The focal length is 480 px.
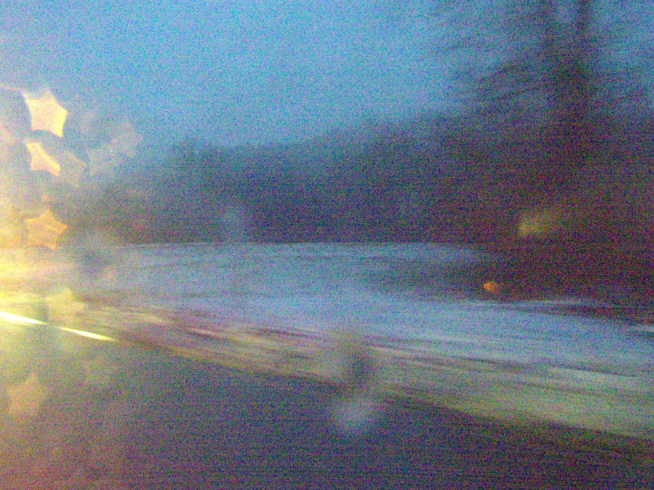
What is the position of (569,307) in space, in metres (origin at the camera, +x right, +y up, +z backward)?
(4.48, -1.14, -9.71)

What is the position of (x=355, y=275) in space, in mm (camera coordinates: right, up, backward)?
(1163, -1250, -20852)

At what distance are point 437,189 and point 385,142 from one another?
13.0 meters

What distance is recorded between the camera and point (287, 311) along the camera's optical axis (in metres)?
8.92

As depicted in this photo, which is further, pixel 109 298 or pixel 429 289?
pixel 429 289

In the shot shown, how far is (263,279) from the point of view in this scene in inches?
765

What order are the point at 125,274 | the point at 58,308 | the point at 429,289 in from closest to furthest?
the point at 58,308, the point at 429,289, the point at 125,274

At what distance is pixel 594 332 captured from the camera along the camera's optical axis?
698cm

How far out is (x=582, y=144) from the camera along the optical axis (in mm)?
13962

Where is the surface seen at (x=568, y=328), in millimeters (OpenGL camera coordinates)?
(3291, -1115, -7149)

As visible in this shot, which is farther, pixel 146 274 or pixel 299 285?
pixel 146 274

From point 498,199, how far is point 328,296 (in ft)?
16.6

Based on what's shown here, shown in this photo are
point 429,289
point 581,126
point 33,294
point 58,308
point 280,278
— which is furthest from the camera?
point 280,278

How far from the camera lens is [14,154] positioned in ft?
8.97

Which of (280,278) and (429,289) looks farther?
(280,278)

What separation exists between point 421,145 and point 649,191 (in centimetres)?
1406

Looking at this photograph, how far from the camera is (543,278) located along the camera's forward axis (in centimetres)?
1150

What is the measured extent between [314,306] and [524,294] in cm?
496

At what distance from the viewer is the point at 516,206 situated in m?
12.3

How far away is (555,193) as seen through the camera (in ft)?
40.6

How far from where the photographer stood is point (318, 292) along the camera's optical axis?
49.9 feet

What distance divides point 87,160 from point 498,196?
1186 centimetres

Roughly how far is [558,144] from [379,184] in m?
12.0
